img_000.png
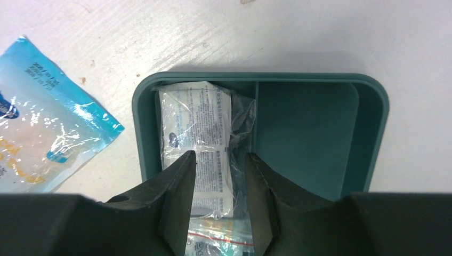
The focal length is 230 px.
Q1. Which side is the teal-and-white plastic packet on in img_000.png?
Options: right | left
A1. left

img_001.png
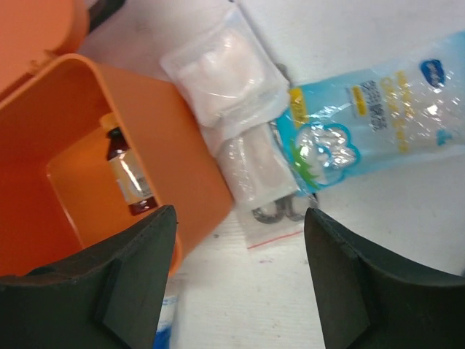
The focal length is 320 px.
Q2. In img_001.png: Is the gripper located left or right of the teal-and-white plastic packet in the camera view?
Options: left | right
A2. left

